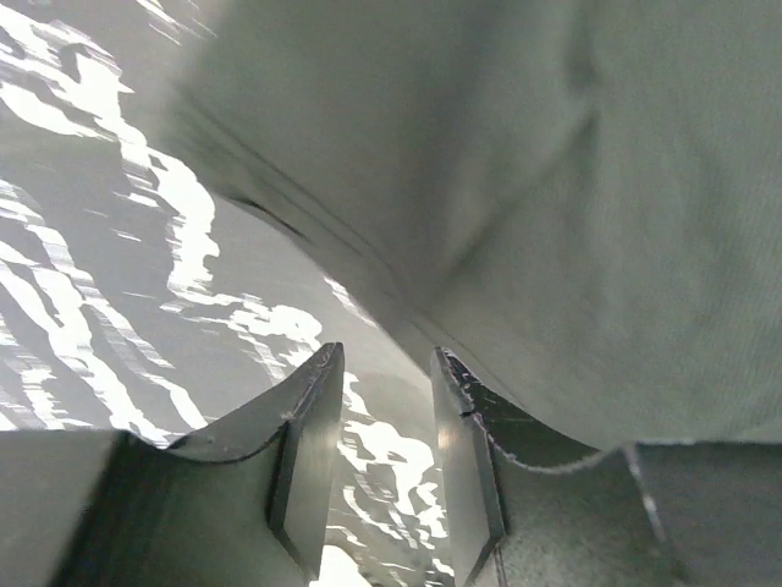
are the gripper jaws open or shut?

The jaws are open, with a gap between the two tips.

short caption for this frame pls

Gripper near grey-green fabric on a glossy surface

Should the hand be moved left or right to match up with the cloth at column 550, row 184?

right

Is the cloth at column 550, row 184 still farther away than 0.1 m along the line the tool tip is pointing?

no

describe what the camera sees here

Two dark gripper jaws point at a grey-green piece of fabric with a stitched edge, next to a shiny, wrinkled grey surface with bright reflections.

